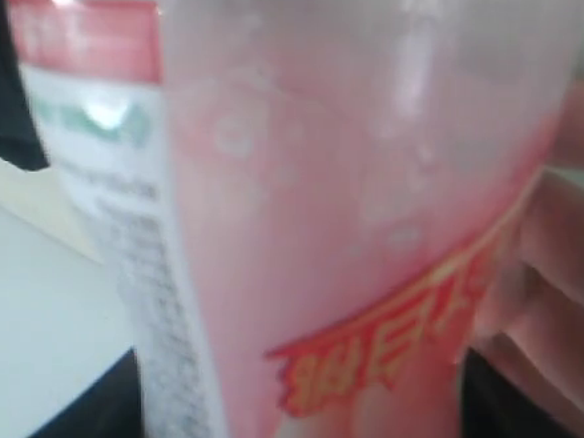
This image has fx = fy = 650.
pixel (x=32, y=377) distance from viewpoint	45 centimetres
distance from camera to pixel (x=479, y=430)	9 centimetres
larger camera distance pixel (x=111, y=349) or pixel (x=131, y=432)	pixel (x=111, y=349)
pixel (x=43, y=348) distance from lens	46 centimetres
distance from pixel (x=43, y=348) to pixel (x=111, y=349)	5 centimetres
